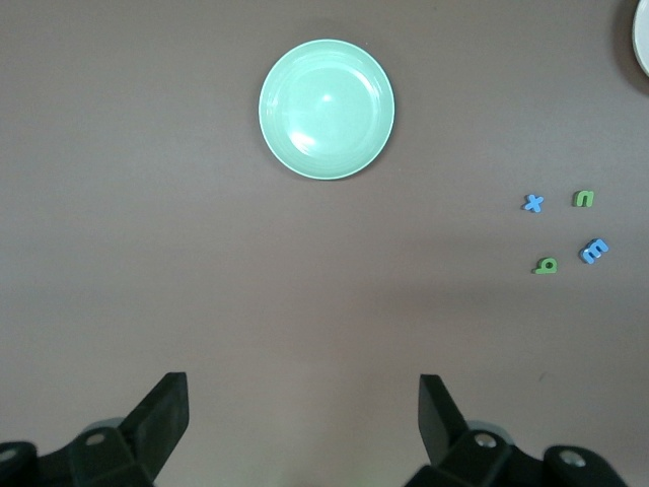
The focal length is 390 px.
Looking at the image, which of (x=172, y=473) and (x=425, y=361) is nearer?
(x=425, y=361)

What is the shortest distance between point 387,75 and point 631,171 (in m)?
0.401

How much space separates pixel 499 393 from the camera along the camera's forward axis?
2.138 ft

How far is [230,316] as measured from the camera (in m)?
0.651

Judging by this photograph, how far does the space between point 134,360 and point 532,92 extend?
2.534 feet

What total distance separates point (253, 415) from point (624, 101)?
30.29 inches

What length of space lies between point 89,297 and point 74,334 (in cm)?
7.2

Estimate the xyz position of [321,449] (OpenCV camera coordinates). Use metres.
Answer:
(-0.010, 0.351, 0.679)

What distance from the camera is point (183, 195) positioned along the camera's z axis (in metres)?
0.626

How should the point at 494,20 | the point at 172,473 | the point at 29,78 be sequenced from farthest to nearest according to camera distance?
the point at 172,473
the point at 29,78
the point at 494,20

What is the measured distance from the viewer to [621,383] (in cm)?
64.2

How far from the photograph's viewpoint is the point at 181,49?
59.6cm

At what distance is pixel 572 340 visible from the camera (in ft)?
2.084

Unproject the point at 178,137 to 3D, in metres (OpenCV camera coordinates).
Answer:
(-0.233, -0.173, 0.614)

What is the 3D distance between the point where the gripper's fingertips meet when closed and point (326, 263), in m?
0.470

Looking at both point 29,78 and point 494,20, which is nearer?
point 494,20

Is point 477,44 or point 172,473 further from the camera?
point 172,473

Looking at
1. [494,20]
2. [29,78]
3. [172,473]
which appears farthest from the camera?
[172,473]

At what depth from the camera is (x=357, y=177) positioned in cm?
61.2

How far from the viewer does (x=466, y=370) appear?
25.53 inches

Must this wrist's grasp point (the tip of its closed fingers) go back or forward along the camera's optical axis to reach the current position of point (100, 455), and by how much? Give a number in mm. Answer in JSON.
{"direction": "back", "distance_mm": 66}

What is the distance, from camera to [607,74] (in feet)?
1.894

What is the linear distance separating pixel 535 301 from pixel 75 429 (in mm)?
820

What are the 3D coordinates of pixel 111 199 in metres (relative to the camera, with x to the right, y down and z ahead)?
(-0.350, -0.078, 0.631)

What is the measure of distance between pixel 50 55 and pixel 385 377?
73.9cm

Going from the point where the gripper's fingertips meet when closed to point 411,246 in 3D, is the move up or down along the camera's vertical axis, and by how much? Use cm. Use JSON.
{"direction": "up", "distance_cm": 6.5}

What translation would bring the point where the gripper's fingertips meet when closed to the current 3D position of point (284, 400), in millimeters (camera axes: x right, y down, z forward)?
(-64, 198, 504)
